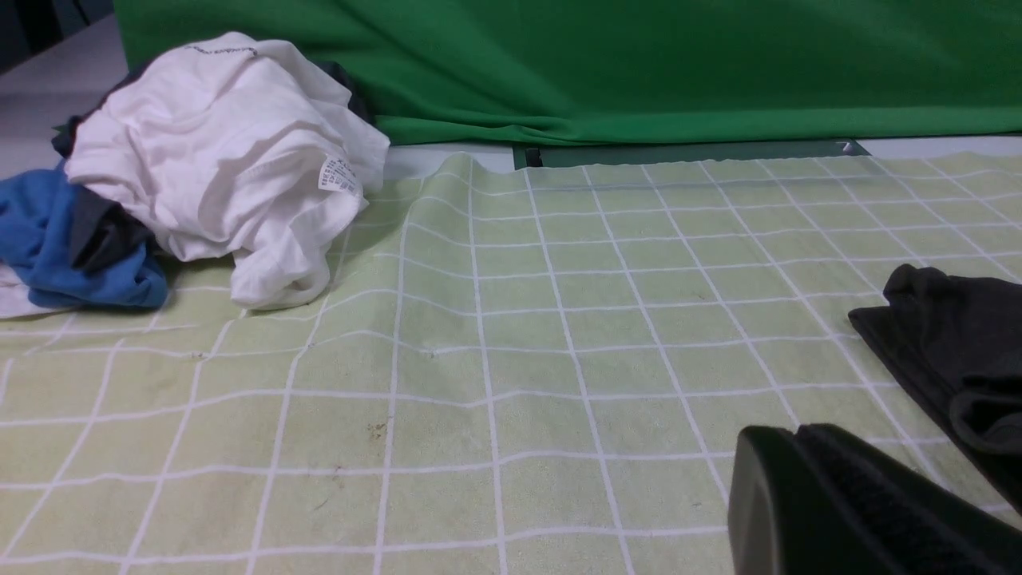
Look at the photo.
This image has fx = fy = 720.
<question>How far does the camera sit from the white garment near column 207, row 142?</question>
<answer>42.8 cm.</answer>
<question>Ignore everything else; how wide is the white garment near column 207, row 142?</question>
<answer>16.1 cm.</answer>
